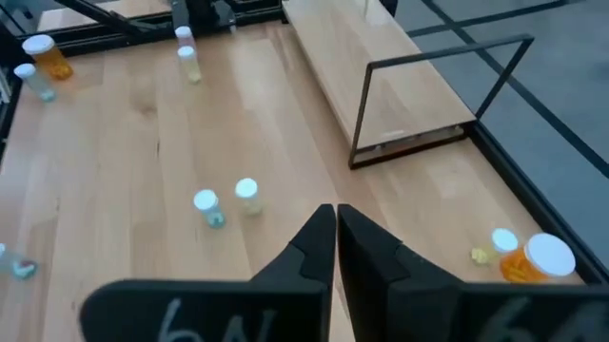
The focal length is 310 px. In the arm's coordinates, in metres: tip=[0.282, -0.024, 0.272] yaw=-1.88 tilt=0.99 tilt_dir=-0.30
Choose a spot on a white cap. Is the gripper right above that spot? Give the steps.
White cap: at (548, 253)
Going straight down, the gripper lands at: (319, 335)
Gap right in the image ≈ 0.247 m
Gap up in the image ≈ 0.068 m
Image right, in the arm's axes = (cos(yaw), sin(yaw)) = (cos(-1.88), sin(-1.88)) = (-0.304, -0.953)
Image up, in the arm's axes = (-sin(yaw), cos(yaw)) = (0.953, -0.304)
Move = gap right × image right + gap up × image up = 0.247 × (-0.304, -0.953) + 0.068 × (0.953, -0.304) = (-0.010, -0.256) m
Target = tip + move = (0.282, -0.024) + (-0.010, -0.256) = (0.272, -0.280) m
Length of the move = √((-0.010)² + (-0.256)²) = 0.256 m
Lined up (within 0.02 m)? 0.256 ≥ 0.02, so no
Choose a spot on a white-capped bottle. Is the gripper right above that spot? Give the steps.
White-capped bottle: at (245, 188)
Going straight down, the gripper lands at: (319, 335)
Gap right in the image ≈ -0.087 m
Gap up in the image ≈ 0.150 m
Image right, in the arm's axes = (cos(yaw), sin(yaw)) = (cos(-1.88), sin(-1.88)) = (-0.304, -0.953)
Image up, in the arm's axes = (-sin(yaw), cos(yaw)) = (0.953, -0.304)
Move = gap right × image right + gap up × image up = -0.087 × (-0.304, -0.953) + 0.150 × (0.953, -0.304) = (0.169, 0.037) m
Target = tip + move = (0.282, -0.024) + (0.169, 0.037) = (0.451, 0.013) m
Length of the move = √(0.169² + 0.037²) = 0.173 m
Lined up (within 0.02 m)? 0.173 ≥ 0.02, so no
